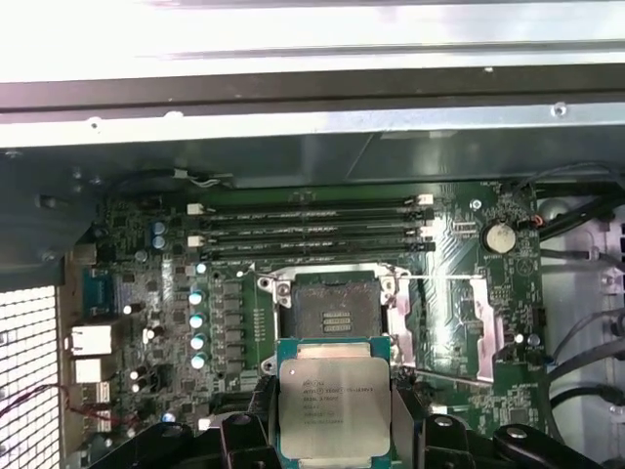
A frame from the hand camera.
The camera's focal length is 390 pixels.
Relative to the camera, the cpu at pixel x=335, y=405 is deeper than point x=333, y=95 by 4cm.
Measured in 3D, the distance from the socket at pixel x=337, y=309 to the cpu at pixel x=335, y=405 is 11cm.
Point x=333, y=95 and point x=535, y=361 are 24cm apart.
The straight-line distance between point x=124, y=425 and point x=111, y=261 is 11cm.
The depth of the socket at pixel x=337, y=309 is 26cm.
